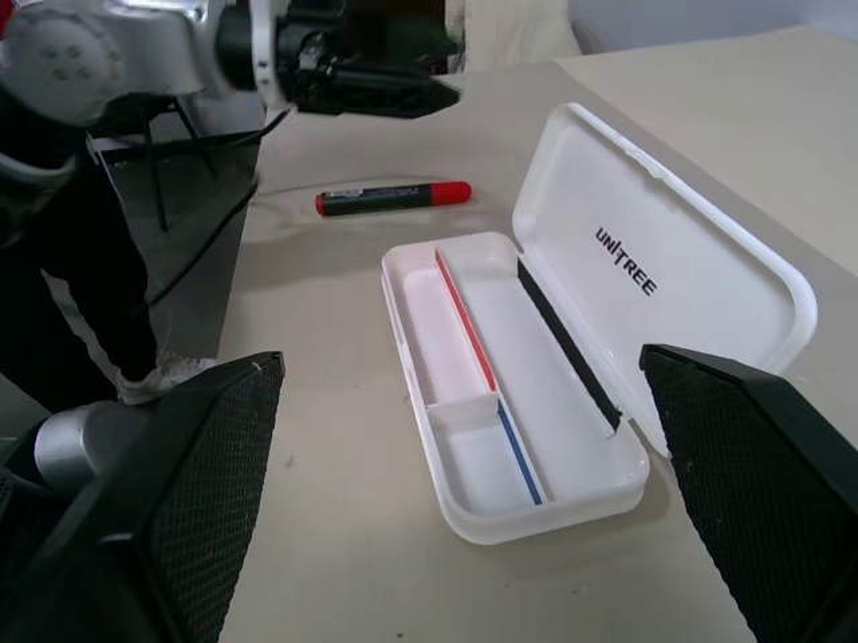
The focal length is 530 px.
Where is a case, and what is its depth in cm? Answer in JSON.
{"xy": [519, 344], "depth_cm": 28.5}
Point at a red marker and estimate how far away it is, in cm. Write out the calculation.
Pixel: (431, 194)
Edges: (315, 205), (471, 190)
Apparent span = sqrt((471 - 315)**2 + (205 - 190)**2) = 157 px
True span ~ 12.1 cm
Distance = focal length * true span / apparent span = 530 * 12.1 / 157 = 40.8 cm
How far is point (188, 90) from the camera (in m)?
0.294
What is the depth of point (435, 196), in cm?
40.1
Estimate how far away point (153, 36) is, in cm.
26.8
